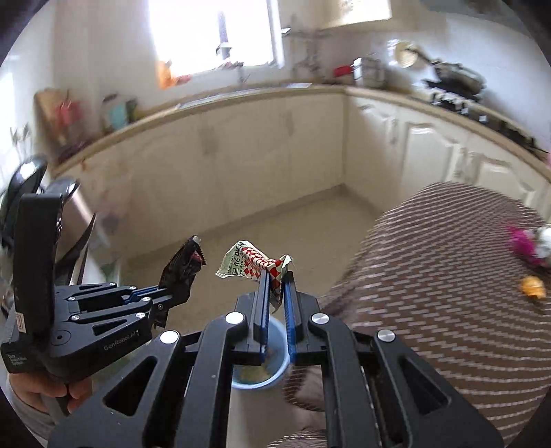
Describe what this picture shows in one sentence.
A gripper holds a small red-and-white wrapper above a round bin on the floor of a kitchen with cream cupboards, with a brown speckled surface on the right.
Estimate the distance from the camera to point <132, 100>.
39.8 inches
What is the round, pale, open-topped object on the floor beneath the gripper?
A bin or bucket
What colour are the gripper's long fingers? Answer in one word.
Black
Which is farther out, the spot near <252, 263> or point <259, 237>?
point <259, 237>
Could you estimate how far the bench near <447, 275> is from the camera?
6.0 inches
